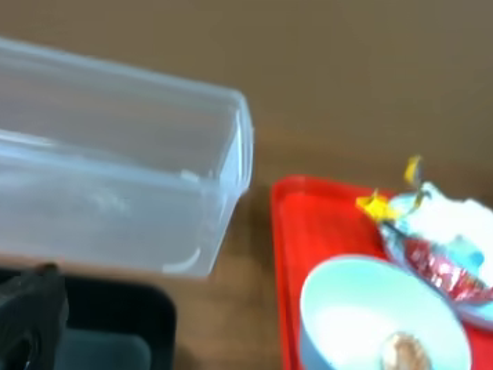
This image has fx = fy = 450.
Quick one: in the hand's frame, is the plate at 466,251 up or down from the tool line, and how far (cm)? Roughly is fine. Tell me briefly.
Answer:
Move 22 centimetres down.
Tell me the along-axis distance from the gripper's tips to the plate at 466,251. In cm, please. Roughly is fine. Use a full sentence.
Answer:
In the gripper's forward direction, the gap from the tips to the plate at 466,251 measures 26 centimetres.
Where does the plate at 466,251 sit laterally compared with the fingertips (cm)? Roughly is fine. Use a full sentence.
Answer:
The left/right gap between the gripper fingers and the plate at 466,251 measures 17 centimetres to the right.
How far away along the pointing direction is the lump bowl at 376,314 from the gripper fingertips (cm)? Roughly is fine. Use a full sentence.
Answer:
For the fingertips to be even with the lump bowl at 376,314, the arm must advance 19 centimetres.
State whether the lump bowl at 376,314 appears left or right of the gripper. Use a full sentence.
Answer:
Relative to the end effector, the lump bowl at 376,314 falls on the right.
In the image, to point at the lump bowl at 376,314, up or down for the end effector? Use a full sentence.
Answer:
In the gripper's camera frame, the direction toward the lump bowl at 376,314 is down.
